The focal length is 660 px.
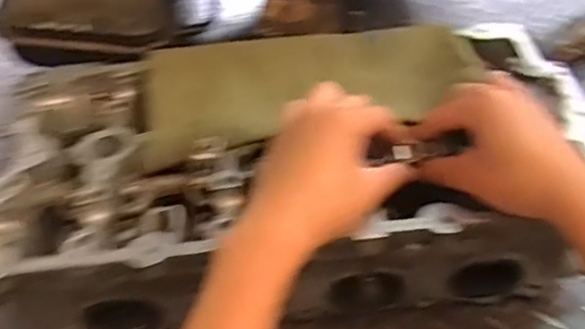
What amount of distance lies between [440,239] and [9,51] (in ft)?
1.943

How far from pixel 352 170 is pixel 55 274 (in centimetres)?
20.0

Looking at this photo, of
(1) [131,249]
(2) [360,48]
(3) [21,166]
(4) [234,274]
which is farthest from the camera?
(2) [360,48]

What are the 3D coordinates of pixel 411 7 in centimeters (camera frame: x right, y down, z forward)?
(17.0, -22.3, 92.8)

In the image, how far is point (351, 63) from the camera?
55.9 centimetres

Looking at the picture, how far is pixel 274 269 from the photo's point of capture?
38.0 centimetres

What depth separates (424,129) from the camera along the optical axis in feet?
1.483

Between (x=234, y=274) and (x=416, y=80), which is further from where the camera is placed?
(x=416, y=80)

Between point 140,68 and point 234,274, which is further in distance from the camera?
point 140,68

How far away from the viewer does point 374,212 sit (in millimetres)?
430

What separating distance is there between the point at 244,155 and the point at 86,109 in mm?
178

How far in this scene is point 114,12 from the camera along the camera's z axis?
2.641ft

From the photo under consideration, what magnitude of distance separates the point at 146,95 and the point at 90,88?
0.055 meters

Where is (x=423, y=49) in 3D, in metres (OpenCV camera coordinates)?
(0.111, -0.098, 0.555)

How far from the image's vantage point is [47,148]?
51.5 cm

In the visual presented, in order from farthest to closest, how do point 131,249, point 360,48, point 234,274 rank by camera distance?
point 360,48, point 131,249, point 234,274

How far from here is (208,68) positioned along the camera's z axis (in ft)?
1.872

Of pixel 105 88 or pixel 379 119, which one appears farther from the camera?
pixel 105 88

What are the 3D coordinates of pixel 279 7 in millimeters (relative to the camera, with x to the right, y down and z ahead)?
(-16, -196, 822)

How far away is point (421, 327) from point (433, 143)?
0.148 metres

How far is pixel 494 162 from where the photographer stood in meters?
0.401

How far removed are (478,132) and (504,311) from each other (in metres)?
0.183

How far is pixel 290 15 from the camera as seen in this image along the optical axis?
2.634 feet
